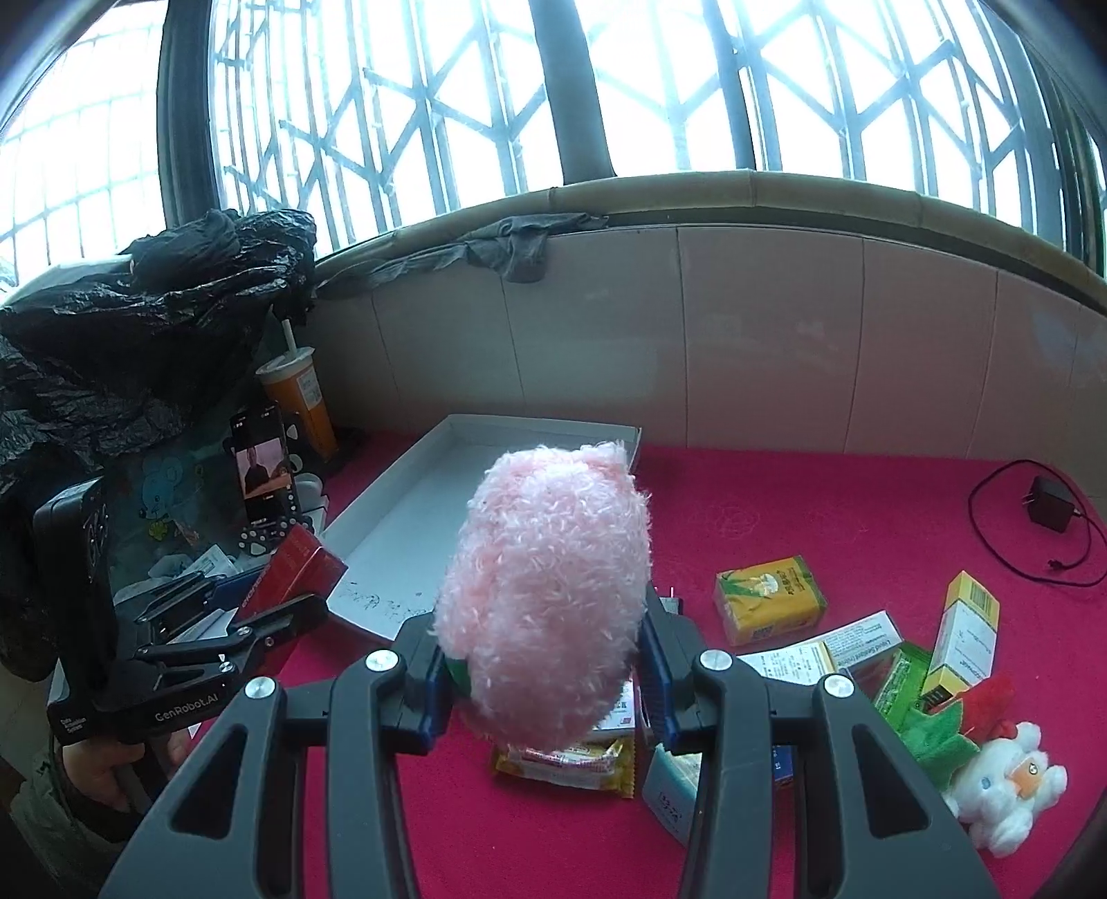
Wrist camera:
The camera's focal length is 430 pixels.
[request] Suppose the robot spins its wrist half a turn around the camera's viewing axis. Would the yellow packet at [774, 597] then appear right or left of the fluffy pink plush toy at [540, 606]?
[reply] left
[request] To turn away from the yellow packet at [774, 597], should the wrist camera pan right or left?
[reply] left
